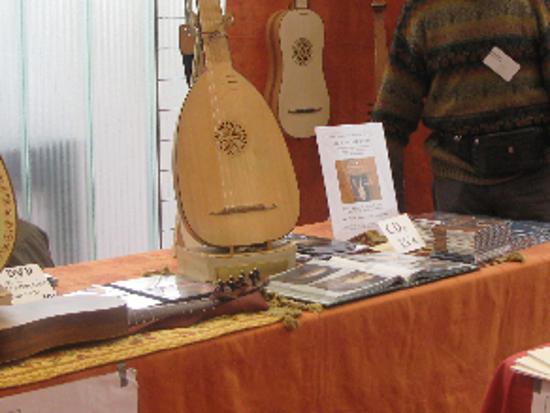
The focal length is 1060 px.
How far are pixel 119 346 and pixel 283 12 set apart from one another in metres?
1.71

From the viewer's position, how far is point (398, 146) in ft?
8.54

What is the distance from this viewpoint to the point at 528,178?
2.50 metres

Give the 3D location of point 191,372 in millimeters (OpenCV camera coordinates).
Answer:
(-123, 243, 1566)

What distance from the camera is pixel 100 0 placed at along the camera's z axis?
328cm

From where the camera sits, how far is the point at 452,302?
76.1 inches

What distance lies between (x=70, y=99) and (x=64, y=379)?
196 centimetres

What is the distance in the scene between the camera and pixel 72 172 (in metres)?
3.30

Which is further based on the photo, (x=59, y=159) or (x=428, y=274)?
(x=59, y=159)

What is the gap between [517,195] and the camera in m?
2.49

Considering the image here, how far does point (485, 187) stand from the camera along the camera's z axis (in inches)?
98.1

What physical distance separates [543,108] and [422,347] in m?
0.82

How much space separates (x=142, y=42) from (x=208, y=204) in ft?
5.55

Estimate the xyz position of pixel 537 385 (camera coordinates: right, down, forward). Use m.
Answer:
(0.32, 0.22, 1.28)

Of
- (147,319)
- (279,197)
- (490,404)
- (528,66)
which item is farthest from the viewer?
(528,66)

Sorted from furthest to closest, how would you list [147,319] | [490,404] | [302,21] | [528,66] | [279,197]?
[302,21] > [528,66] > [279,197] > [147,319] > [490,404]

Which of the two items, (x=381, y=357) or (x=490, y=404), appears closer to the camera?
(x=490, y=404)

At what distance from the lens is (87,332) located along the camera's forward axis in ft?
4.94

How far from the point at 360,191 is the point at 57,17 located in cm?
143

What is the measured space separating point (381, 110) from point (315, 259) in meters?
0.69

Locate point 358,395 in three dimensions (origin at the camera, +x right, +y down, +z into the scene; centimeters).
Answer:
(14, 32, 182)

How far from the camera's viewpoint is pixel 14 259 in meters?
2.15
